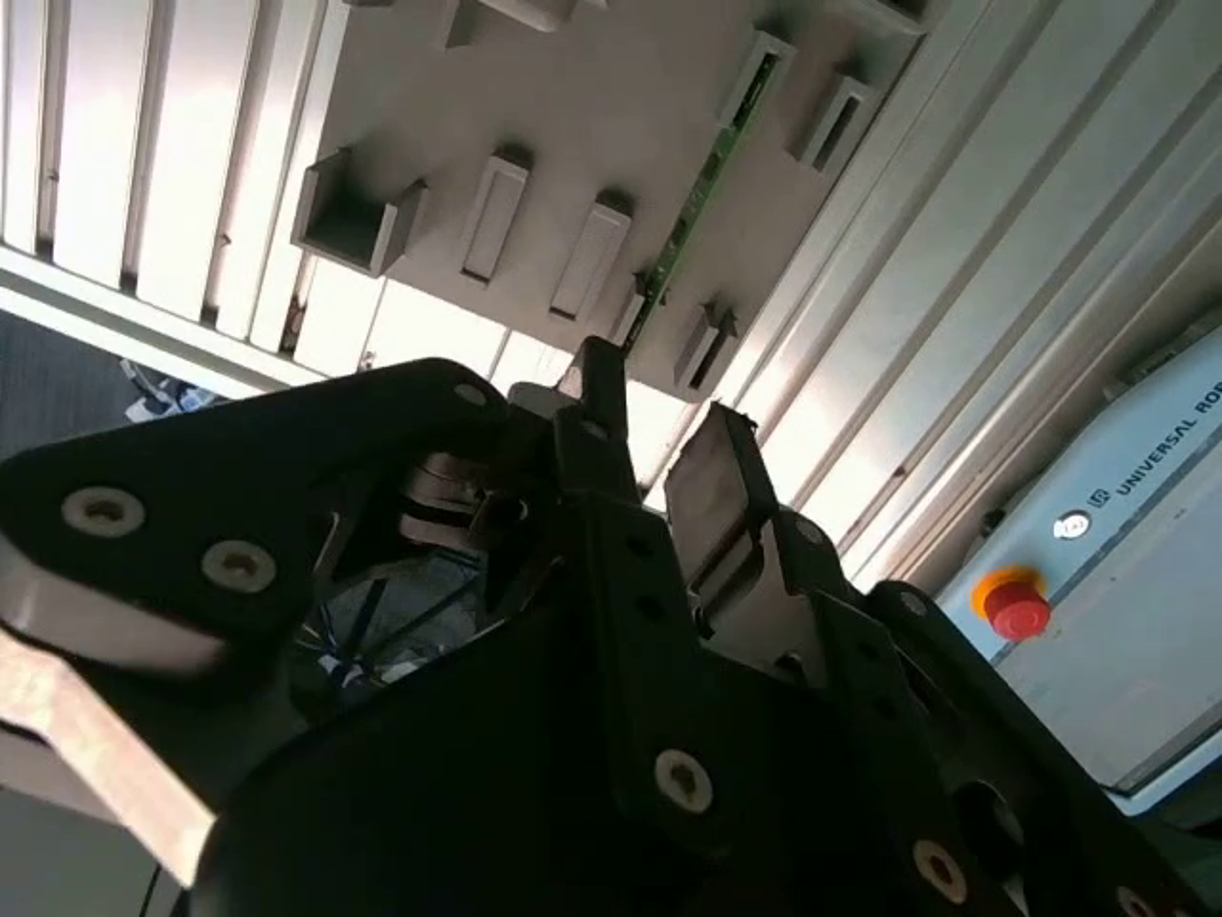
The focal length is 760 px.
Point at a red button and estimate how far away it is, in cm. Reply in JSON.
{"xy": [1016, 610], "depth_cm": 37.1}
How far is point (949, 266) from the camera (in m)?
0.344
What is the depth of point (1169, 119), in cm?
30.8
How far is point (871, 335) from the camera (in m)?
0.363
